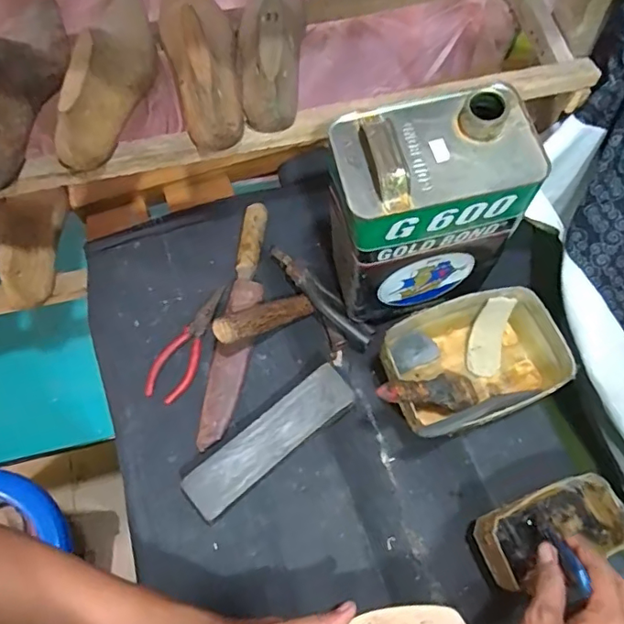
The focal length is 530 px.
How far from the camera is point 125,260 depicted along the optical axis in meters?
0.669

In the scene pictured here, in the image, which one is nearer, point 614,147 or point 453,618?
point 453,618

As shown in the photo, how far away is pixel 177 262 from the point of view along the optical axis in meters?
0.668

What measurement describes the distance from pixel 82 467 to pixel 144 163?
114.6 centimetres

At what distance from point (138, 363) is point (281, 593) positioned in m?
0.287

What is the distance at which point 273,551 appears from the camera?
21.08 inches

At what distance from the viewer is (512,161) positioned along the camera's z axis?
1.395ft

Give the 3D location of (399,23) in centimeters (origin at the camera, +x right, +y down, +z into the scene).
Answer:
(15.3, -50.6, 92.3)

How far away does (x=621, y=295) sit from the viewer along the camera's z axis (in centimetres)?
66.7

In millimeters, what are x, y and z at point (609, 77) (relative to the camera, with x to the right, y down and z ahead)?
(310, -244, 549)

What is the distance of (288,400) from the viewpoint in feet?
1.844

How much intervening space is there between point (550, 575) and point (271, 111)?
0.455m

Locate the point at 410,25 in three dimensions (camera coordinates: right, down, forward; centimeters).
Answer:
(17.4, -50.4, 92.6)

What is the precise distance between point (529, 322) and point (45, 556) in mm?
524

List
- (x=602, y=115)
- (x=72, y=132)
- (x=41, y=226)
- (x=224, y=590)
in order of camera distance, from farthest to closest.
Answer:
(x=41, y=226)
(x=602, y=115)
(x=224, y=590)
(x=72, y=132)

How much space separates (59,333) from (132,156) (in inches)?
20.41

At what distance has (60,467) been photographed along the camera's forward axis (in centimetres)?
139.4

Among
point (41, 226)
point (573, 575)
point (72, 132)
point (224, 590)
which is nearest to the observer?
point (573, 575)

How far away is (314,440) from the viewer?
1.890 ft

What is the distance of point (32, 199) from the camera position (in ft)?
2.172

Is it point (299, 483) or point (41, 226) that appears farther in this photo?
point (41, 226)

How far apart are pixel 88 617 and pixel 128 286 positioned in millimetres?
365

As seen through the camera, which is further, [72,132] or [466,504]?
[466,504]
